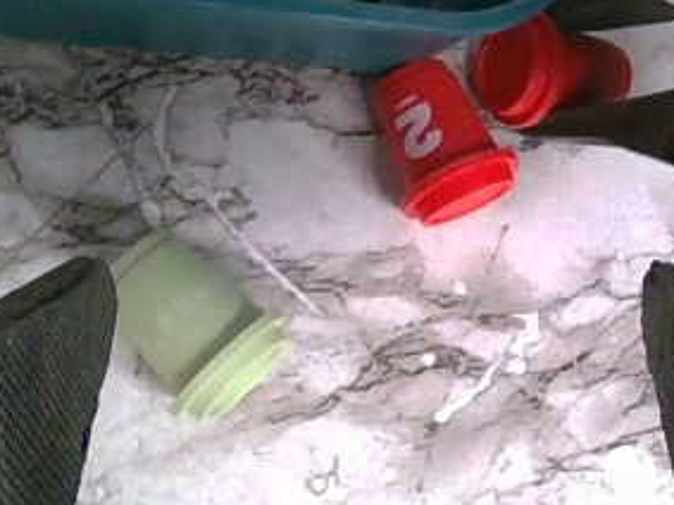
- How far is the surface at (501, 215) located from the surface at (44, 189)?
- approx. 13.6 cm
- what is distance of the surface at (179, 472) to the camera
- approx. 25.1 cm
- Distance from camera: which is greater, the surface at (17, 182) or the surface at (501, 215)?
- the surface at (501, 215)
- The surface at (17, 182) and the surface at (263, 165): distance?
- approx. 6.7 cm
